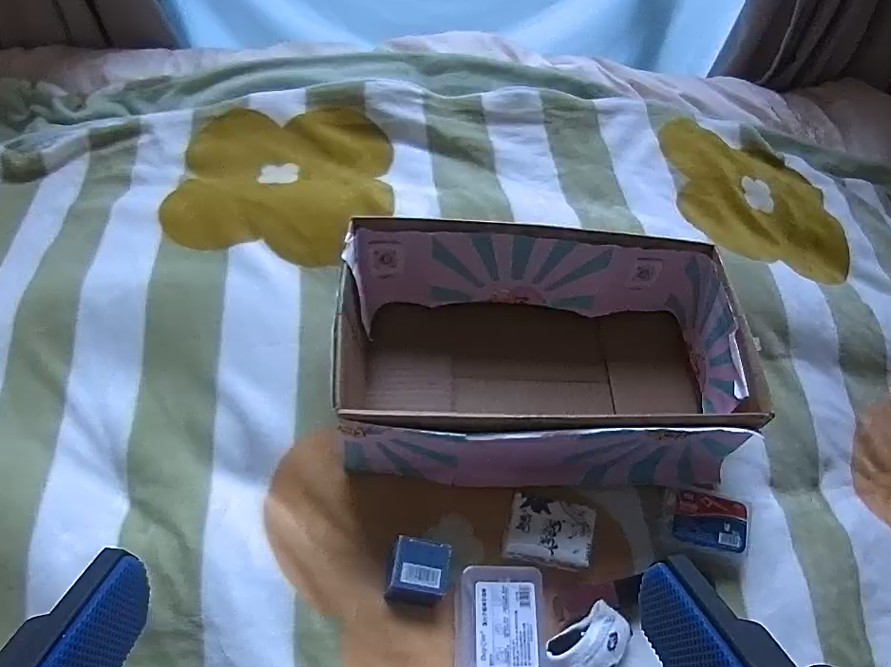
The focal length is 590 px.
If the arm was aimed at the rolled white sock at 589,646 but stopped at the dark blue cube at 419,569, on which side of its target did it miss, right or left? -> Left
Picture this frame reflected across its vertical center line. On which side of the rolled white sock at 589,646, left or right, does the dark blue cube at 419,569 land? -> Right
